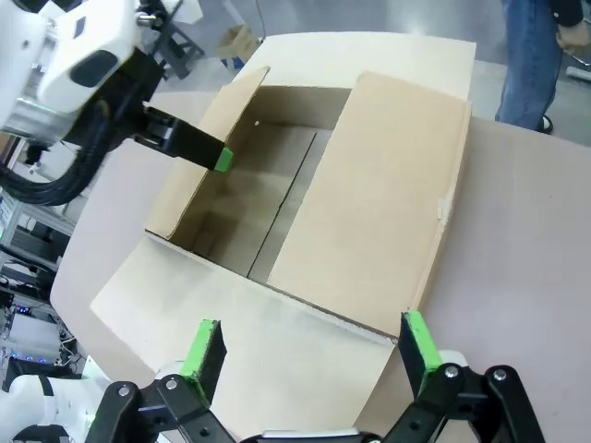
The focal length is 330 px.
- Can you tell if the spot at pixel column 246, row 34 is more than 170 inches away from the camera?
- no
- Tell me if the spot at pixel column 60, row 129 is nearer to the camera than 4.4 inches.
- no
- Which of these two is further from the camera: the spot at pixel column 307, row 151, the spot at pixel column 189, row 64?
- the spot at pixel column 189, row 64
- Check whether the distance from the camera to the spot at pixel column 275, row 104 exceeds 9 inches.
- yes
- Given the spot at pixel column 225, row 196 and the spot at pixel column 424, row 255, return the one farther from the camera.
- the spot at pixel column 225, row 196
